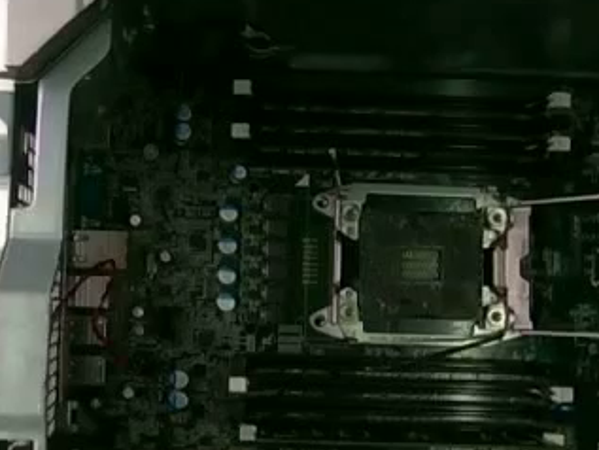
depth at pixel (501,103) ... 0.378m
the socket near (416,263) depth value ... 0.366m
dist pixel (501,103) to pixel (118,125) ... 0.184m
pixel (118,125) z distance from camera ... 0.351m
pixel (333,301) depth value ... 0.356m
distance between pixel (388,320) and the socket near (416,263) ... 0.030m
